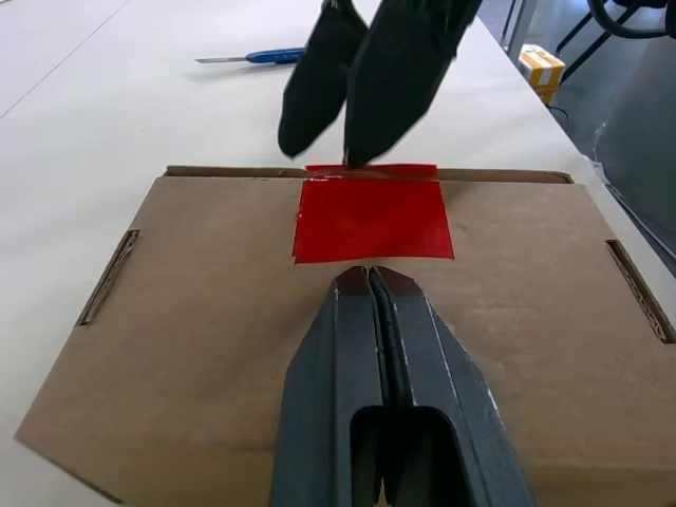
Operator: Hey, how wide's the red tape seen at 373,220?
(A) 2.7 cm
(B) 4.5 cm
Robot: (B) 4.5 cm
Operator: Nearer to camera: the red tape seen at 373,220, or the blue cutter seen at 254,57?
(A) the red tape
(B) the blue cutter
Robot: (A) the red tape
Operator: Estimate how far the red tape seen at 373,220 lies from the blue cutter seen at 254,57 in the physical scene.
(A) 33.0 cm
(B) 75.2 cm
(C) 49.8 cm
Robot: (A) 33.0 cm
